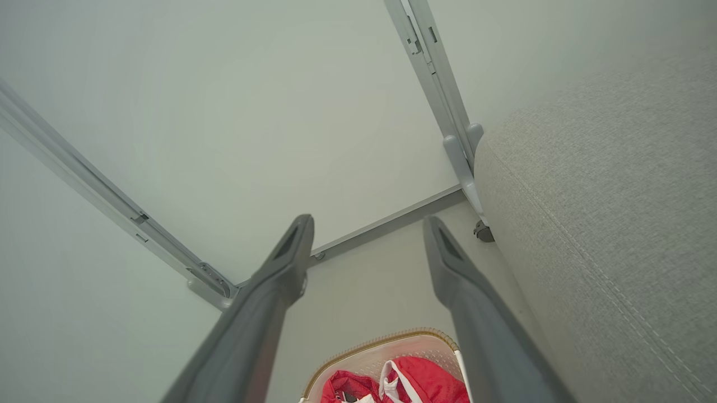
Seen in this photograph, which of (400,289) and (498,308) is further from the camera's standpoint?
(400,289)

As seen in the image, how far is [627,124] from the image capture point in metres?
0.281

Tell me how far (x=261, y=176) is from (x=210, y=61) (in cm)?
32.3

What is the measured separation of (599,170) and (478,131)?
1.616ft

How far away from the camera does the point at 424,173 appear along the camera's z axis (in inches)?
32.12

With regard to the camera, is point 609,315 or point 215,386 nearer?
point 215,386

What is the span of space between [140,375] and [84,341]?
161 mm

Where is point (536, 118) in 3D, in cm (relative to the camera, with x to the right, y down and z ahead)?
(26.1, -11.8, 39.2)

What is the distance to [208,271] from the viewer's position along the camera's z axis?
1.030 meters

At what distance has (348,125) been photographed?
74.4 centimetres

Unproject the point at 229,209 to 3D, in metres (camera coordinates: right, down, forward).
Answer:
(-0.414, 0.030, 0.896)

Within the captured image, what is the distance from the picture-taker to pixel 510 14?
1.964ft

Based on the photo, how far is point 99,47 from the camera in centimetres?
64.6

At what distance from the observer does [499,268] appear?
632 mm

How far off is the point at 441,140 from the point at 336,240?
0.475 metres

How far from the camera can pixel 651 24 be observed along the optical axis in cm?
59.0

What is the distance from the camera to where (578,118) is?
0.335 metres

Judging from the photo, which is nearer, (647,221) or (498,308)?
(498,308)

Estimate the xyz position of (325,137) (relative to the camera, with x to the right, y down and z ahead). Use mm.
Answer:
(-88, -174, 764)

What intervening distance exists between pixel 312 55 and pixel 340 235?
557 millimetres

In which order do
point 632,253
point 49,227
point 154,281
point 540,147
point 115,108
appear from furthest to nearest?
1. point 154,281
2. point 115,108
3. point 49,227
4. point 540,147
5. point 632,253

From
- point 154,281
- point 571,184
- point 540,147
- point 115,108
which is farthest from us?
point 154,281

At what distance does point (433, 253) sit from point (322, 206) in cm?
80.3
